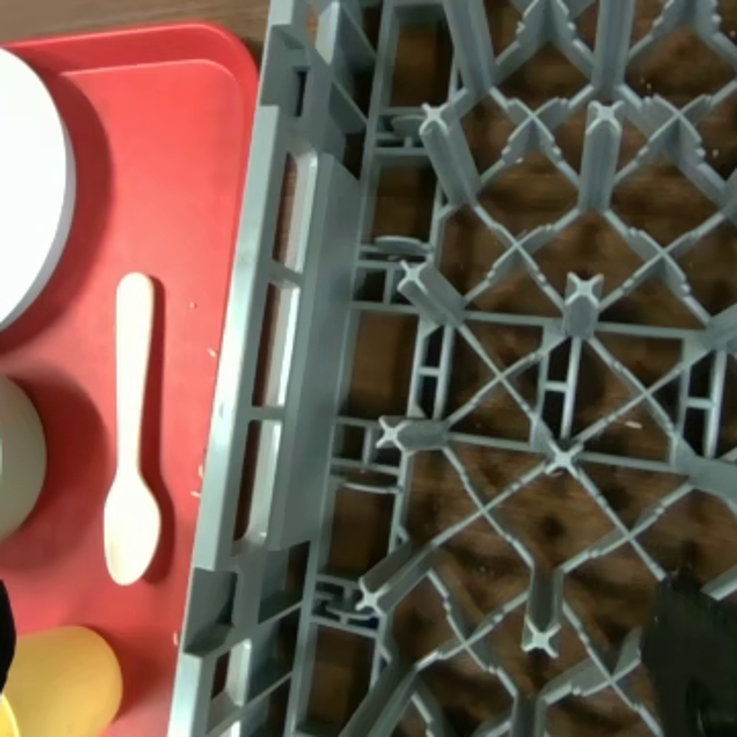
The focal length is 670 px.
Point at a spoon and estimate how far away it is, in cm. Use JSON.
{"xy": [132, 525], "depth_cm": 33.9}
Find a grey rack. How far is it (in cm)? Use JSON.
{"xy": [322, 275], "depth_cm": 27.4}
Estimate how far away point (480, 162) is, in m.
0.296
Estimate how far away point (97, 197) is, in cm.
37.2
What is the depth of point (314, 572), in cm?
30.0
